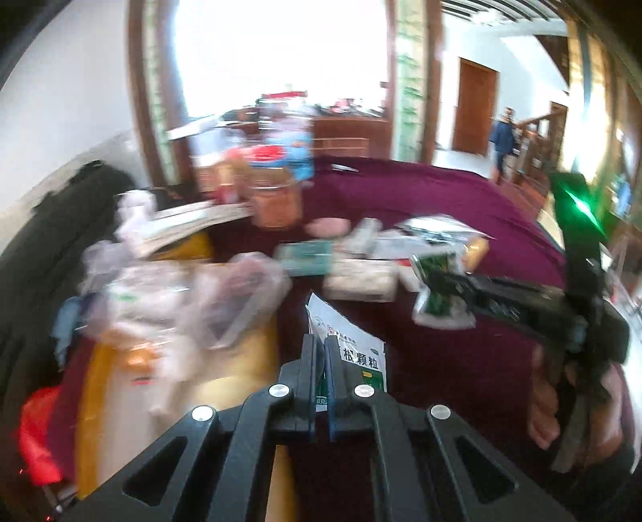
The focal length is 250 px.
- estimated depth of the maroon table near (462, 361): 21.8cm
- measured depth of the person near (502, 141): 197.2cm
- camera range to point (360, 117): 103.1cm
